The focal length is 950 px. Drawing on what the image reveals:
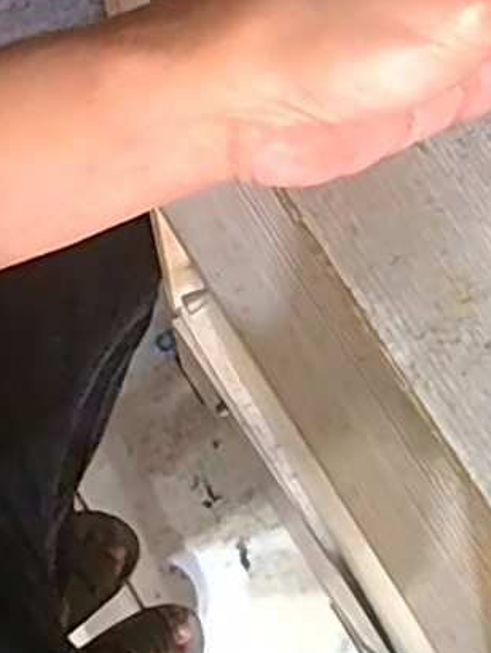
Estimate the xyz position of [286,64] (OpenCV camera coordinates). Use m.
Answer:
(0.009, -0.061, 0.225)

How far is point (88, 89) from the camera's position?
9.68 inches

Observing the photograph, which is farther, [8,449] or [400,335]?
[8,449]

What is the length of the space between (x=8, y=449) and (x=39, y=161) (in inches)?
14.68

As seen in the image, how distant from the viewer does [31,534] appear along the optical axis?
59.9cm

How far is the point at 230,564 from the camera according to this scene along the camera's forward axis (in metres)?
1.138

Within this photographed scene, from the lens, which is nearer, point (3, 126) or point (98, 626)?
point (3, 126)

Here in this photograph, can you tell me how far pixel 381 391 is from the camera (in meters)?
0.548

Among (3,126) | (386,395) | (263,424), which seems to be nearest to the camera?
(3,126)

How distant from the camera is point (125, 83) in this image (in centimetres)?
24.2

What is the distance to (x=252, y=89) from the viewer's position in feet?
0.763

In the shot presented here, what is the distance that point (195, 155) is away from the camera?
26.0cm

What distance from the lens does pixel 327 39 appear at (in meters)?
0.219

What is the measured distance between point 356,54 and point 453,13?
0.023 metres

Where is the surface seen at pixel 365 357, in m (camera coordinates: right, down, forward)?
(0.068, 0.018, 0.549)

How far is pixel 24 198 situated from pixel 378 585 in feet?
1.836

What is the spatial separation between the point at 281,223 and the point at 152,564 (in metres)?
0.679

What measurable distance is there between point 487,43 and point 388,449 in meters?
0.354

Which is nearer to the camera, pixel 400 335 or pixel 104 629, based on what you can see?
pixel 400 335

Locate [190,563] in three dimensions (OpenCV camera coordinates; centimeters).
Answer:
(-6.7, 28.4, 113.9)

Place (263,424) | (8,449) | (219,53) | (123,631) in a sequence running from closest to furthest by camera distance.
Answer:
(219,53), (8,449), (263,424), (123,631)

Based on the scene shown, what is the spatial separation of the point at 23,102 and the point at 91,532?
814 mm

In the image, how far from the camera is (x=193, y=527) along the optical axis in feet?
3.757
